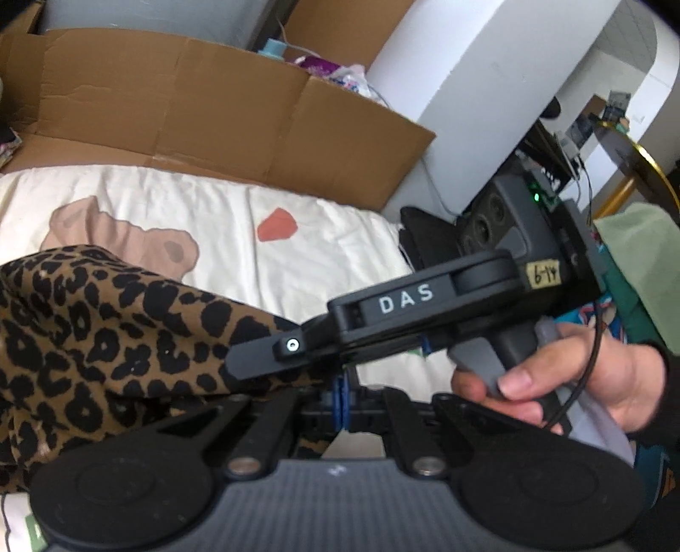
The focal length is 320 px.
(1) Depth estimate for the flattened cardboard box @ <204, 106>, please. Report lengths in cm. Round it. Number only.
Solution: 38
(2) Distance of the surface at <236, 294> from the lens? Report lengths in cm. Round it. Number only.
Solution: 31
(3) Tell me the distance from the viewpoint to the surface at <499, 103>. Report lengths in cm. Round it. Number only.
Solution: 41
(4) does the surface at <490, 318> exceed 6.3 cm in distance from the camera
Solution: yep
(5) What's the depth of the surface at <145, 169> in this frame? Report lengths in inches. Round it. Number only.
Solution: 14
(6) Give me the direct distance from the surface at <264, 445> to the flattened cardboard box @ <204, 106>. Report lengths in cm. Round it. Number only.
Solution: 48
